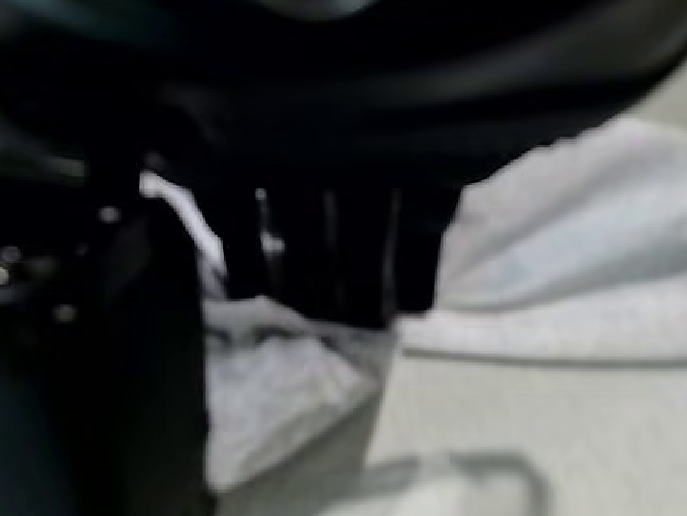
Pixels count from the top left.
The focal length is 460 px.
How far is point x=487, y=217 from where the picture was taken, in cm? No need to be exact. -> roughly 15 cm
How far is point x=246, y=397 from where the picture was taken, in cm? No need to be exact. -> roughly 11 cm
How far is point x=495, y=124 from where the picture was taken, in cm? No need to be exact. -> roughly 6 cm
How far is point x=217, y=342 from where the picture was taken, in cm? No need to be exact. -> roughly 12 cm
